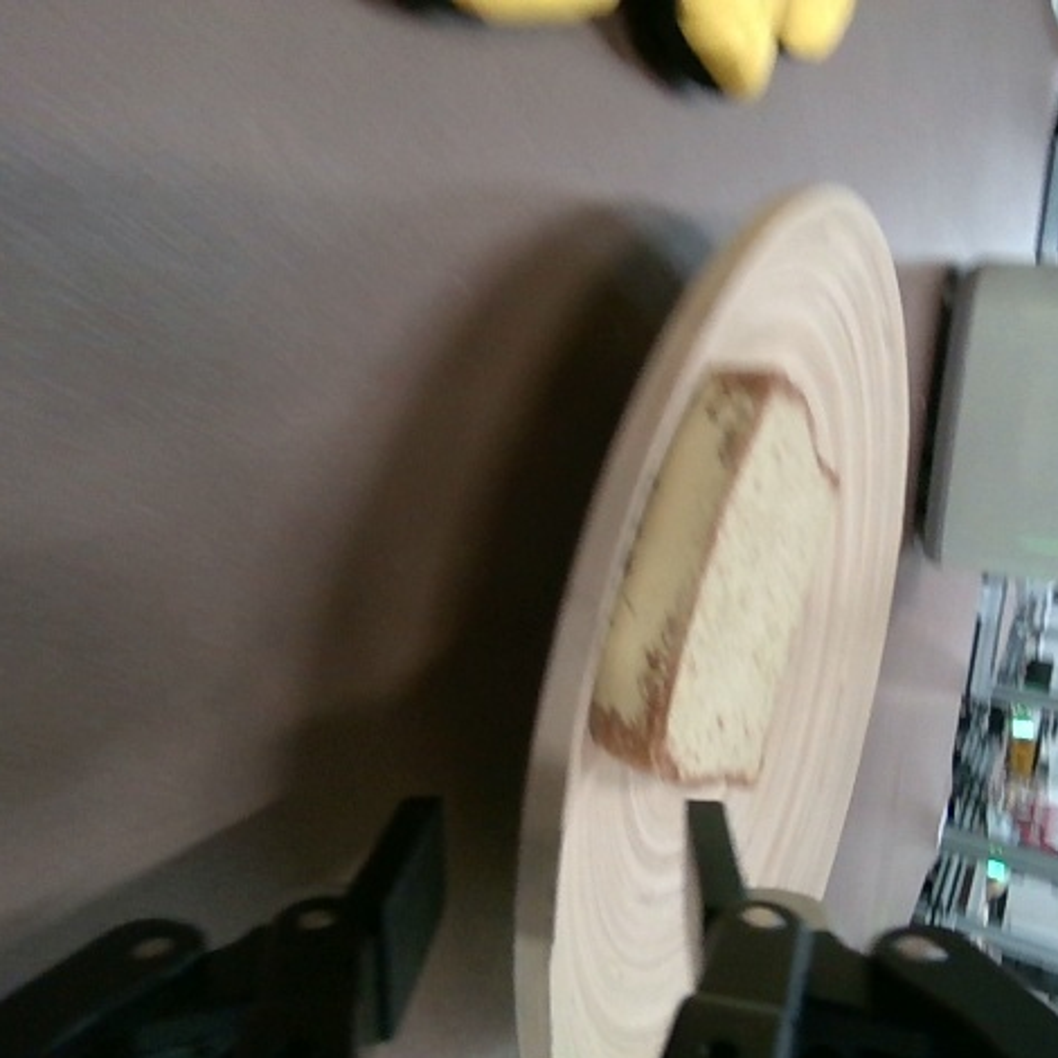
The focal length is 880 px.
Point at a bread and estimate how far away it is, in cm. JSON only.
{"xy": [721, 586], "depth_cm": 20.4}
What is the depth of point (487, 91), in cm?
17.7
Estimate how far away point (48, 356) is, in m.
0.11
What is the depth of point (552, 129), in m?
0.20
